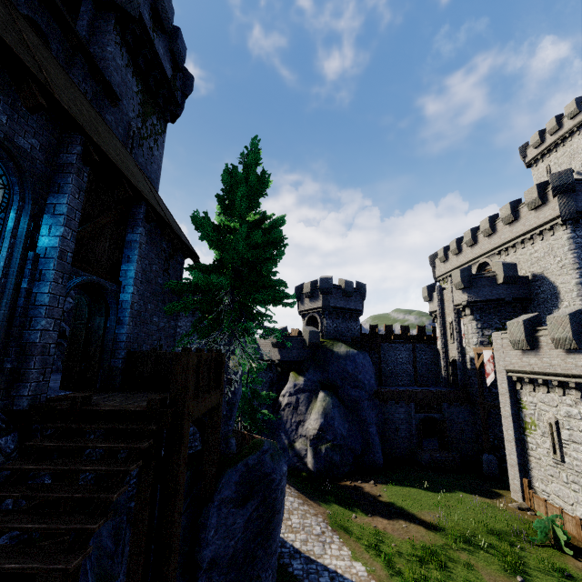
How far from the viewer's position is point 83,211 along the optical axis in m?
7.29

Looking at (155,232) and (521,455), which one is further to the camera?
(521,455)

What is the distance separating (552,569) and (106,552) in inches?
722

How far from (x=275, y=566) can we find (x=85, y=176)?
44.8 ft

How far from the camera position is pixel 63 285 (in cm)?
614

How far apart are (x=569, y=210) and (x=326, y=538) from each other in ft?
92.2

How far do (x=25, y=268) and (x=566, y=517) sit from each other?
26.0 meters

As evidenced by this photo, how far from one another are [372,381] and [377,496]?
10204mm

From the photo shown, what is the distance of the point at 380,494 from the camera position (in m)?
19.3

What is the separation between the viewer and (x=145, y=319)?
10.6 m

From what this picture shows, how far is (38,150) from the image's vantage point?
596 cm

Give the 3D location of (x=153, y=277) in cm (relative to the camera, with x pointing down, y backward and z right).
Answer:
(-51, -1118, -529)

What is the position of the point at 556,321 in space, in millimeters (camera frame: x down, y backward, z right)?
(1656, -15820, 14411)

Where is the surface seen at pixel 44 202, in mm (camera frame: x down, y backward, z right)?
(-1865, -6121, -5193)

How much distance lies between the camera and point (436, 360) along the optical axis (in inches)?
1369

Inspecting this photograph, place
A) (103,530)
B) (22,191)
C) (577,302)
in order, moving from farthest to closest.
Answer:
(577,302)
(103,530)
(22,191)

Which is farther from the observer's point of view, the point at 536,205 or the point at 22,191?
the point at 536,205

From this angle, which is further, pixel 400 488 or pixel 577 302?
pixel 577 302

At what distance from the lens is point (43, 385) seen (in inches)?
224

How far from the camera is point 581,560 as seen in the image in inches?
536

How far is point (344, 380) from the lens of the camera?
27344 mm

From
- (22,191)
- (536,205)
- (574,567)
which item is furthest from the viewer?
(536,205)

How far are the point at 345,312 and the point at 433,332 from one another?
12.5 meters
